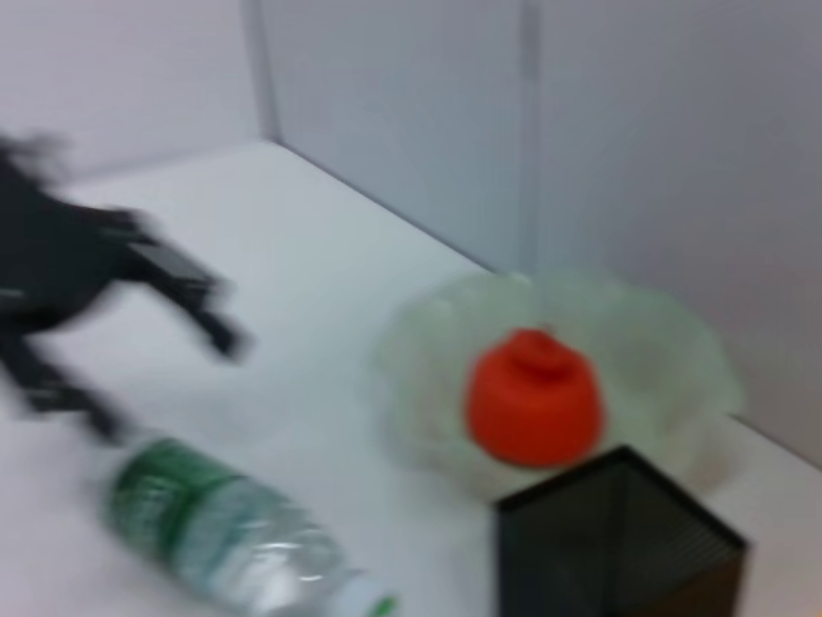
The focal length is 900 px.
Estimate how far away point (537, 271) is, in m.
0.684
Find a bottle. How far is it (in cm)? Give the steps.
Location: (240, 543)
Endpoints: (221, 604), (277, 493)
Size in the image = √((277 - 221)² + (604 - 493)²) = 124 px
True size ≈ 5.6 cm
Depth = focal length × true size / size in the image = 900 × 5.6 / 124 = 40.6 cm
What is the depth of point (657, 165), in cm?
54.8
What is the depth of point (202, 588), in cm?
42.4
